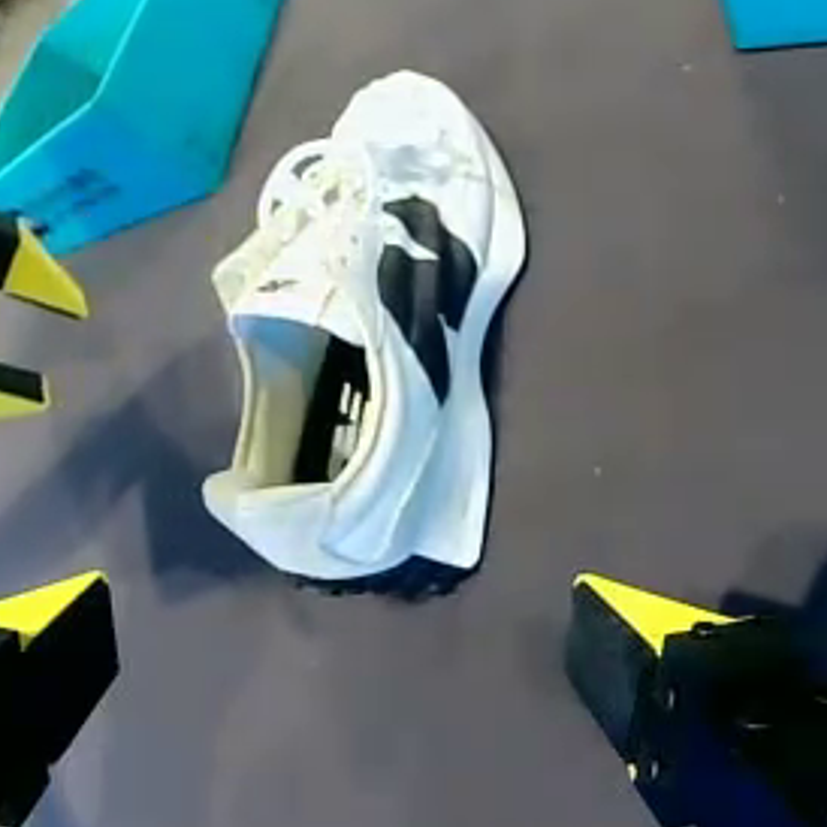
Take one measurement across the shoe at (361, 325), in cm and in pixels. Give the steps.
Physical size ≈ 12.2 cm
Opposite edges: (225, 305), (482, 344)
Apparent size = √((482 - 225)² + (344 - 305)²) = 260 px
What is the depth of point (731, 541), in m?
0.213
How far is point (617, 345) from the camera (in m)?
0.274
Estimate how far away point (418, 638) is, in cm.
28.4
